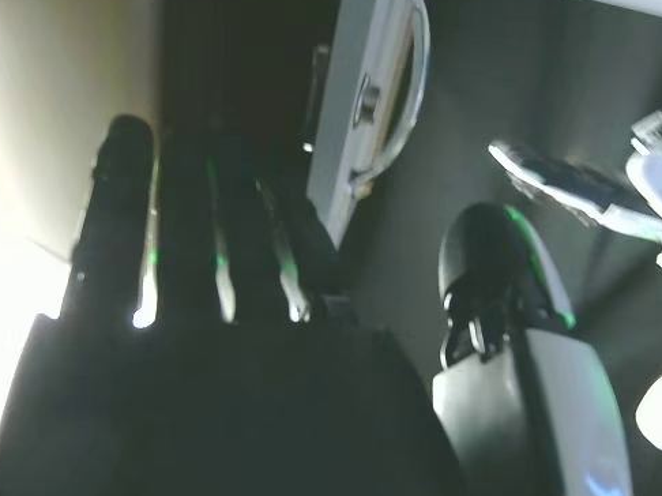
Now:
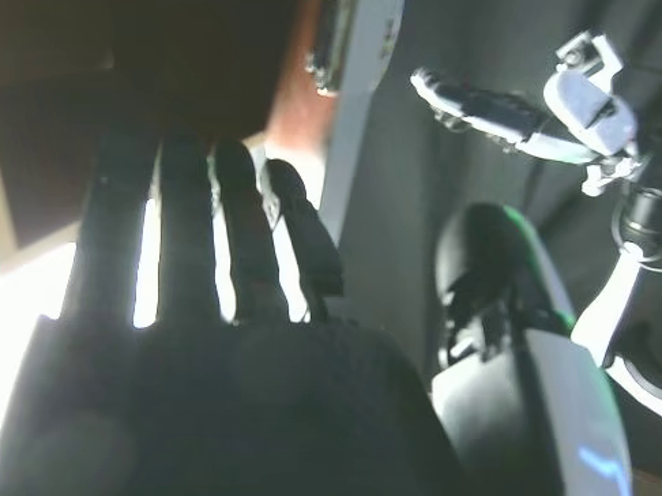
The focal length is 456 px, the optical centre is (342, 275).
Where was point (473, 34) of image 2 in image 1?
[544, 110]
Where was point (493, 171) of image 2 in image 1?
[558, 240]
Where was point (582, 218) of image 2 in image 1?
[650, 295]
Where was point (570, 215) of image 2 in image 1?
[637, 291]
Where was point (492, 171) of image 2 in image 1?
[557, 240]
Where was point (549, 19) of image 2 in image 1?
[622, 99]
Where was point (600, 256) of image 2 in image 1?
out of view
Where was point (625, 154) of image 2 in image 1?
out of view
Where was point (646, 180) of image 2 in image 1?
out of view
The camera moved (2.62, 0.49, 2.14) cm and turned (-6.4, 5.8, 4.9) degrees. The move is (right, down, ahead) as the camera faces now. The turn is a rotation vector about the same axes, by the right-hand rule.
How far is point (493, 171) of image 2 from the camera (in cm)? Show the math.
Same point in image 1: (558, 240)
Lens distortion: small
Without the rotation = (558, 240) rotated by (6.4, -5.8, -4.9) degrees = (501, 175)
Shift in x = 501 - 493 = 8 px, too small to triangulate
Depth by eye ≈ 91.3 cm
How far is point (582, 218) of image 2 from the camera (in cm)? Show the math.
Same point in image 1: (650, 295)
Lens distortion: small
Without the rotation = (650, 295) rotated by (6.4, -5.8, -4.9) degrees = (586, 221)
Shift in x = 586 - 582 = 4 px, too small to triangulate
Depth by eye ≈ 89.5 cm
